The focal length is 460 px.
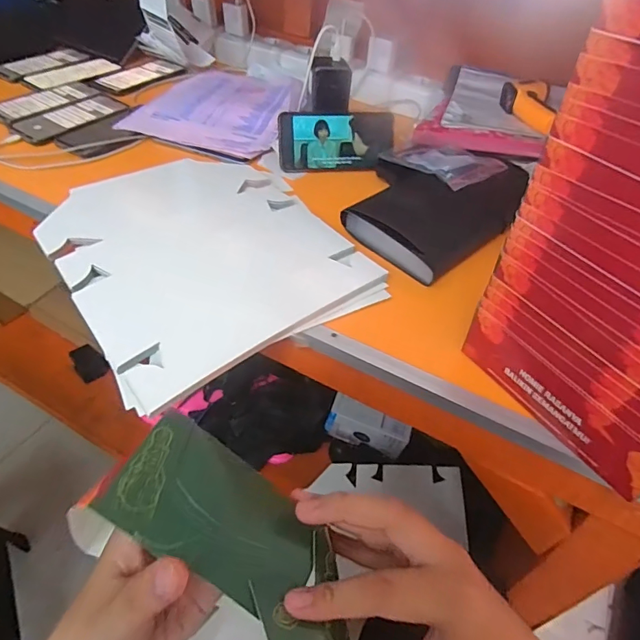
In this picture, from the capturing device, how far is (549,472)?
41.0 cm

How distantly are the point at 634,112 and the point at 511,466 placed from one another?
30.4 centimetres

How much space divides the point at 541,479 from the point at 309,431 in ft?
2.364

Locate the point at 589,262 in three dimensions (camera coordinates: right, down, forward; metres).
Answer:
(0.180, -0.039, 0.303)

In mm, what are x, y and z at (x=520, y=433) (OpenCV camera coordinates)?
(175, 98, 403)

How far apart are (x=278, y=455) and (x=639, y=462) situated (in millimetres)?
841

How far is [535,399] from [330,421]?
2.433ft

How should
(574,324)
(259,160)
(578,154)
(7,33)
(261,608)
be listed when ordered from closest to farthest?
1. (261,608)
2. (578,154)
3. (574,324)
4. (259,160)
5. (7,33)

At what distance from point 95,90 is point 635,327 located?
890mm

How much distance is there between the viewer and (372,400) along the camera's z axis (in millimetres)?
469

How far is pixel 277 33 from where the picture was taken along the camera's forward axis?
36.33 inches

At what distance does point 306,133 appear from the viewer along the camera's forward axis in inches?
25.22

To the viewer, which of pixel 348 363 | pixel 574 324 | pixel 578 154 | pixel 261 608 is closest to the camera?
pixel 261 608

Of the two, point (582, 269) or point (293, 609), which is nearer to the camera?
point (293, 609)

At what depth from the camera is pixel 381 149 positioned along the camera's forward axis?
2.191 ft

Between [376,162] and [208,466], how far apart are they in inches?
21.74

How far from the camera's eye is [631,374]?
30.4 cm

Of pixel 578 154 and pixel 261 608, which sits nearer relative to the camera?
pixel 261 608

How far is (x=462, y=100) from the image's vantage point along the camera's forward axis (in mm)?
771

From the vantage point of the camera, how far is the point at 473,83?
787mm

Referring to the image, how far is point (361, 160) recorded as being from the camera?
2.193 ft

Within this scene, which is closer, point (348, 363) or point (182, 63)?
point (348, 363)

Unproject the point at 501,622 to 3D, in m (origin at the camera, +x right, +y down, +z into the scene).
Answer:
(0.088, 0.147, 0.228)
